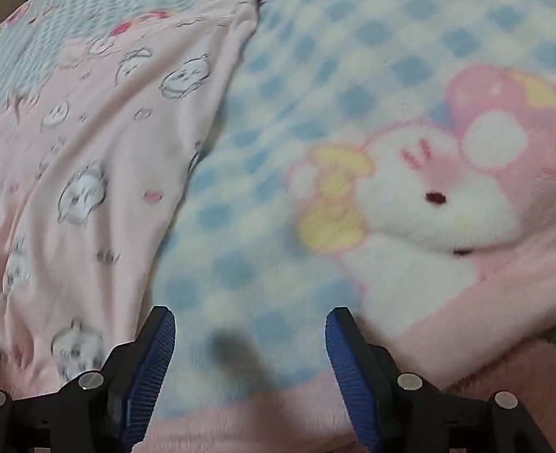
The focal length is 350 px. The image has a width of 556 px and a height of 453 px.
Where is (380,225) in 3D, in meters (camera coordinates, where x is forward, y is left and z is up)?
(0.137, -0.042, 0.000)

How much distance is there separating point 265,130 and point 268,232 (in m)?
0.061

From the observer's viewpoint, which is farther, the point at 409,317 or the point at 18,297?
the point at 18,297

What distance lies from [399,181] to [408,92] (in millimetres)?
46

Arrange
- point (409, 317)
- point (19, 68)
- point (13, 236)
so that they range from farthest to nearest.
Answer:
1. point (19, 68)
2. point (13, 236)
3. point (409, 317)

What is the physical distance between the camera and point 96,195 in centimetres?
18.4

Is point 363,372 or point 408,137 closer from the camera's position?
point 363,372

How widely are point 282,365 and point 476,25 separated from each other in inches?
7.24

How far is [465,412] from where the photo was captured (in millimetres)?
66

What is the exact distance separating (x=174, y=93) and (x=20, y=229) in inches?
5.82

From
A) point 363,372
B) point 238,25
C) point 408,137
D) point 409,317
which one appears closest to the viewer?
point 363,372

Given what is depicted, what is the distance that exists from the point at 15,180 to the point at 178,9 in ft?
0.869

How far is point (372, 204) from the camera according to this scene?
0.459ft

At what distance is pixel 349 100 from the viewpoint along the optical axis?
16.1 cm

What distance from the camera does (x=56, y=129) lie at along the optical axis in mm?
259

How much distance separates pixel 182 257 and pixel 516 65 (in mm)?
184

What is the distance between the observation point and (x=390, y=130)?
147 mm

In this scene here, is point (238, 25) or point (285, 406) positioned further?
point (238, 25)

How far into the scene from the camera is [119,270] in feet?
0.530

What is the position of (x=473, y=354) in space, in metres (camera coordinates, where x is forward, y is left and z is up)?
(0.098, -0.068, -0.043)

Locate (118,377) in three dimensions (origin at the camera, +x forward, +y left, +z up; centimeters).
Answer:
(7.5, 4.0, -3.8)

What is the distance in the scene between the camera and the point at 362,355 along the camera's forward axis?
0.291 feet

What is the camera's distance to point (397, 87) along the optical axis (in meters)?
0.149
